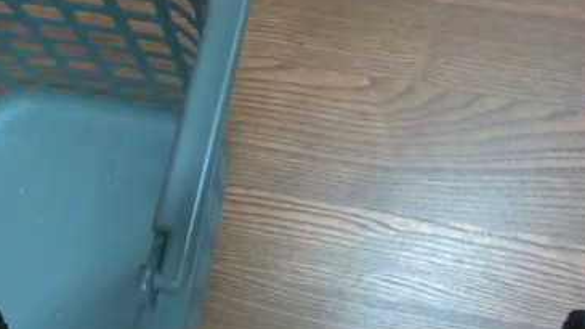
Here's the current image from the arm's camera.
Do you think point (189, 114) or point (524, 90) is closer to the camera? Answer in JSON.
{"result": "point (189, 114)"}
how far away is point (449, 58) from the camera in this shot
Report lengths in inches. Answer in JSON.
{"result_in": 19.1}
what is distance of point (345, 178) to the camera
Report lengths in inches. Answer in JSON.
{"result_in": 18.1}
Kindly provide the distance between point (114, 85) and point (311, 89). Report lengths in inches. Answer in JSON.
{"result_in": 6.9}
